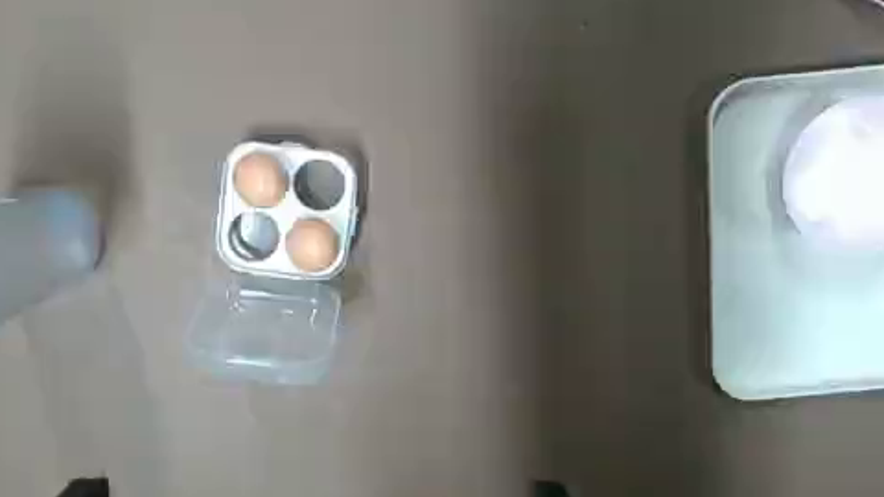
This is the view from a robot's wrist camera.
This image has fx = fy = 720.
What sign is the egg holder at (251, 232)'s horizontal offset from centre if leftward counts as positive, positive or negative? positive
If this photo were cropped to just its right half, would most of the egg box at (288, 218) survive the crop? no
